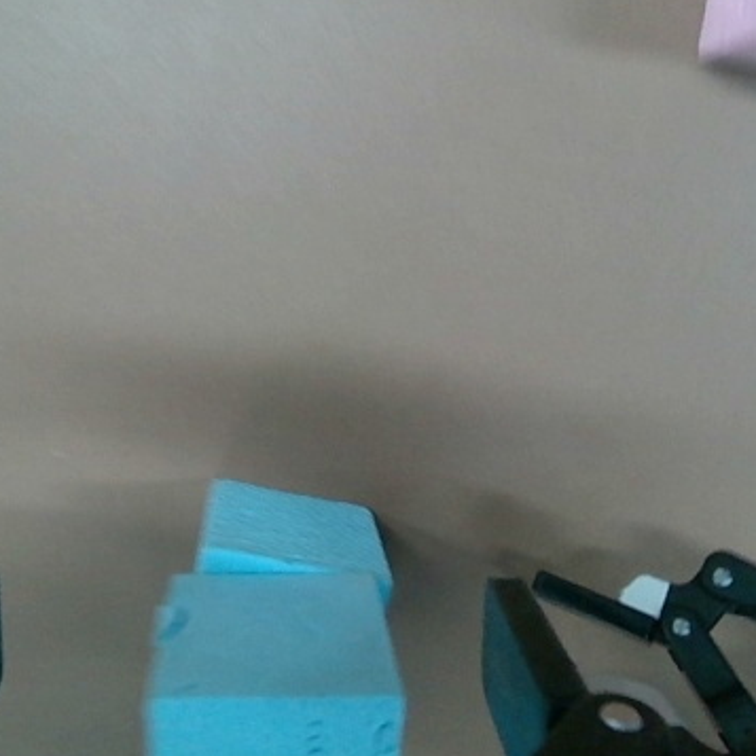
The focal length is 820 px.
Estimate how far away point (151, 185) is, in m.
0.287
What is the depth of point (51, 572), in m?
0.302
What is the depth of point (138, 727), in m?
0.311
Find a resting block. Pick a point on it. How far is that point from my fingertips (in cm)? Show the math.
Where the fingertips would meet: at (245, 594), depth ≈ 16.4 cm
Resting block: at (263, 530), depth ≈ 26.8 cm
Forward = object depth - fingertip depth = 26.8 - 16.4 = 10.4 cm
Right of the fingertips ≈ 0.0 cm
Down from the fingertips ≈ 1.8 cm
Total distance = √(forward² + right² + down²) = √(10.4² + 0.0² + 1.8²) = 10.6 cm
